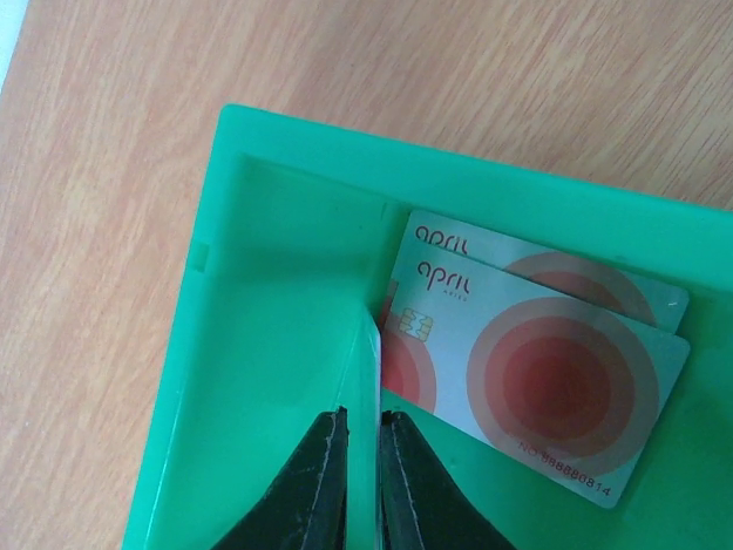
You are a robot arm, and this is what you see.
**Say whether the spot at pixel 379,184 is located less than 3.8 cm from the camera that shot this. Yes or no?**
no

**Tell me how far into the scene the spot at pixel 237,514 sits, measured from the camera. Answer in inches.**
around 5.6 in

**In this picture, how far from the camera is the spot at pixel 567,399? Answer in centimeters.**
around 13.7 cm

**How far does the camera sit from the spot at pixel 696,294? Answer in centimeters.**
around 12.2 cm

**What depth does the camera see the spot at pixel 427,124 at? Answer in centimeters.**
around 16.2 cm

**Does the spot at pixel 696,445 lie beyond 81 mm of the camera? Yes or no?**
yes

